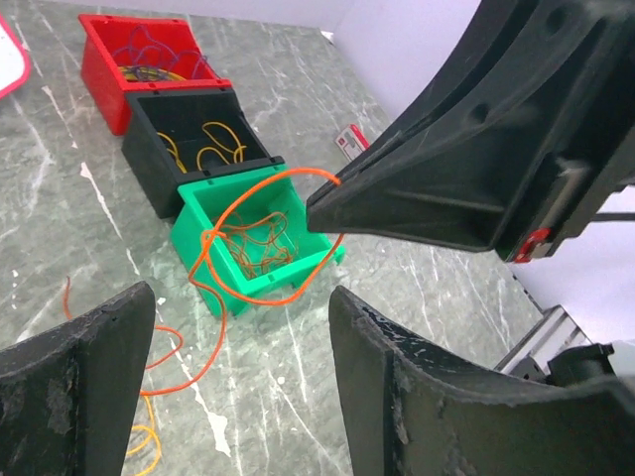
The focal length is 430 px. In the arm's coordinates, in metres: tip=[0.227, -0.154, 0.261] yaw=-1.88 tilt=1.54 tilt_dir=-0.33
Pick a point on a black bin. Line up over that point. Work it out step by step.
Black bin: at (167, 169)
Going straight down, the gripper lands at: (106, 438)
Offset right in the picture ~ -0.006 m (as if seen from straight overhead; perspective puts the point's pixel right of the landing spot)
Offset up in the picture ~ 0.221 m
Picture right, in the arm's axes = (cos(yaw), sin(yaw)) = (cos(-1.88), sin(-1.88)) = (-0.304, -0.953)
Picture up, in the arm's axes = (-sin(yaw), cos(yaw)) = (0.953, -0.304)
Move = offset right * picture right + offset up * picture up = -0.006 * (-0.304, -0.953) + 0.221 * (0.953, -0.304) = (0.212, -0.061) m
Goal = tip + move = (0.227, -0.154) + (0.212, -0.061) = (0.439, -0.215) m
Distance to move = sqrt(0.212**2 + (-0.061)**2) = 0.221 m
Already lined up (within 0.02 m)? 0.221 >= 0.02, so no
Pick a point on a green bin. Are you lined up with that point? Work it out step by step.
Green bin: at (197, 204)
Going straight down, the gripper lands at: (106, 438)
Offset right in the picture ~ 0.026 m
Offset up in the picture ~ 0.187 m
Picture right, in the arm's axes = (cos(yaw), sin(yaw)) = (cos(-1.88), sin(-1.88)) = (-0.304, -0.953)
Picture up, in the arm's axes = (-sin(yaw), cos(yaw)) = (0.953, -0.304)
Move = offset right * picture right + offset up * picture up = 0.026 * (-0.304, -0.953) + 0.187 * (0.953, -0.304) = (0.170, -0.082) m
Goal = tip + move = (0.227, -0.154) + (0.170, -0.082) = (0.397, -0.236) m
Distance to move = sqrt(0.170**2 + (-0.082)**2) = 0.189 m
Lined up (within 0.02 m)? 0.189 >= 0.02, so no
